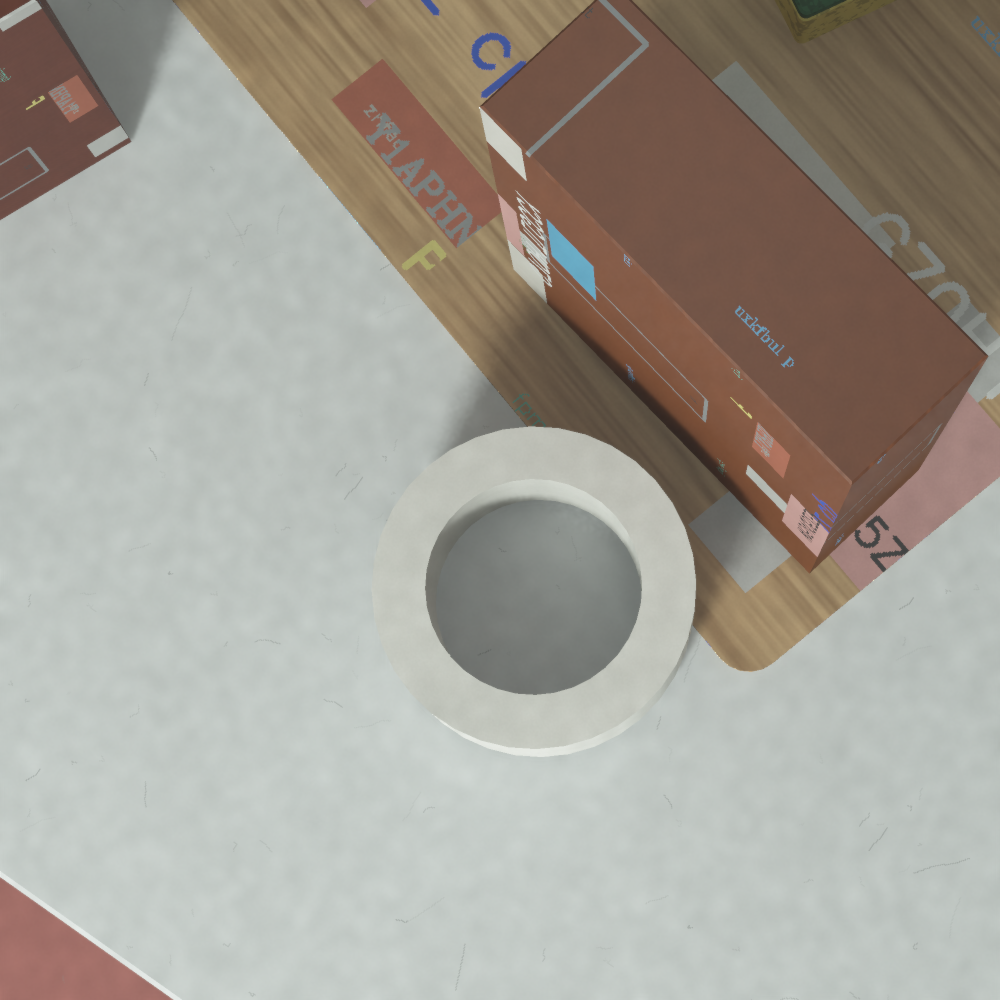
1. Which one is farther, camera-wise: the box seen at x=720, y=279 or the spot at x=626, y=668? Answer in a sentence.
As for the box seen at x=720, y=279 and the spot at x=626, y=668, the farther away is the spot at x=626, y=668.
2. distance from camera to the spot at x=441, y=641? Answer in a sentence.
The depth of the spot at x=441, y=641 is 94.7 centimeters.
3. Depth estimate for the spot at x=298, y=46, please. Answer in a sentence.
The z-distance from the camera to the spot at x=298, y=46 is 101.2 centimeters.
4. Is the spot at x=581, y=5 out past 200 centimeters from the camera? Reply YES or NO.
NO.
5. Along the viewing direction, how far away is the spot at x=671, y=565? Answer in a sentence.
In this image, the depth of the spot at x=671, y=565 is roughly 92.5 centimeters.
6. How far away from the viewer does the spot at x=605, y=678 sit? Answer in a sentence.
The depth of the spot at x=605, y=678 is 92.1 centimeters.
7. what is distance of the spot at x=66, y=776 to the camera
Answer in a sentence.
The range from the camera to the spot at x=66, y=776 is 97.6 centimeters.
